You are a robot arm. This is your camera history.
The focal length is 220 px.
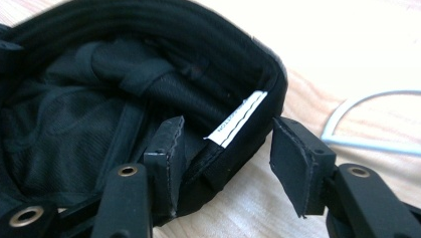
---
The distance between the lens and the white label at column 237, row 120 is 98 millimetres.
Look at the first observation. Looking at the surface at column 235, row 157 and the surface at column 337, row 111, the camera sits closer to the surface at column 235, row 157.
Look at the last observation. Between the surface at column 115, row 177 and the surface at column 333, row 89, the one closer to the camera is the surface at column 115, row 177.
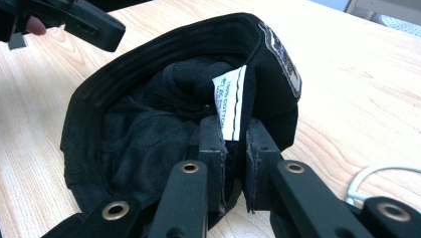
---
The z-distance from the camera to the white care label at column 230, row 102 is 94 millimetres.
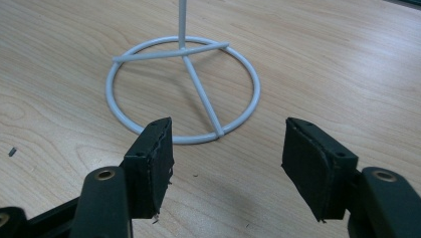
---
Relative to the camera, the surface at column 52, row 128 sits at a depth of 158 millimetres.
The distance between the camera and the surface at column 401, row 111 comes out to 203 millimetres.
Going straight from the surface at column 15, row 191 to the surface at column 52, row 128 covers 47 millimetres.
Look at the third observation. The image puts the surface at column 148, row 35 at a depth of 242 millimetres.
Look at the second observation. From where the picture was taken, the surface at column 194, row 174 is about 67 millimetres away.
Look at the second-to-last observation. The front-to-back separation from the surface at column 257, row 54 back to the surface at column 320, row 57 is 239 millimetres.
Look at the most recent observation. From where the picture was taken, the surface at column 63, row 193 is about 131 millimetres away.
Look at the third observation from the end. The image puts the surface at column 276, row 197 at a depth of 129 millimetres.
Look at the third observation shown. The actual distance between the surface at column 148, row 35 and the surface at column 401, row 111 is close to 264 millimetres.
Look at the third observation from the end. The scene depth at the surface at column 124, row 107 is 152 millimetres.
